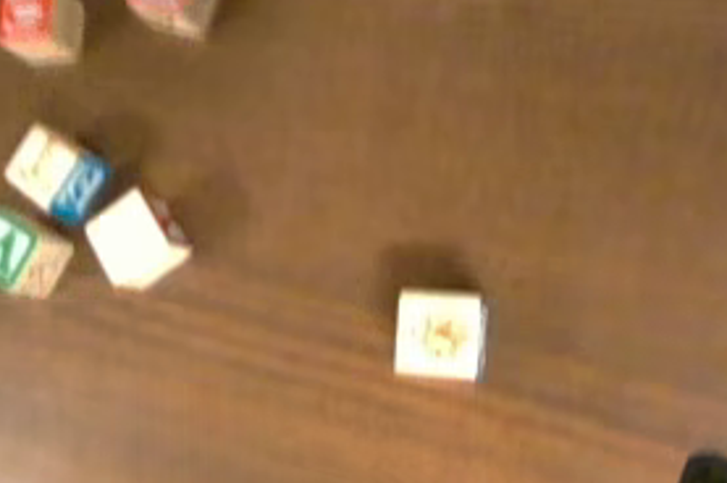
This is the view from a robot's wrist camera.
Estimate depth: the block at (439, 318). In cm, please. 32.2 centimeters
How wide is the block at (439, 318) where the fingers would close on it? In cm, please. 3.2 centimeters
